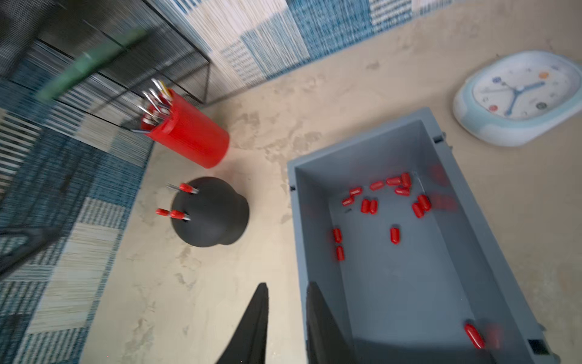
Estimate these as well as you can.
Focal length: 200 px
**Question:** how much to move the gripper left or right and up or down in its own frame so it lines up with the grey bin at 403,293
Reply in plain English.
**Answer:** Go 13.8 cm right and 13.6 cm down.

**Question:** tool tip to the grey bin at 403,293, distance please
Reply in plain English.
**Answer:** Roughly 21.9 cm.

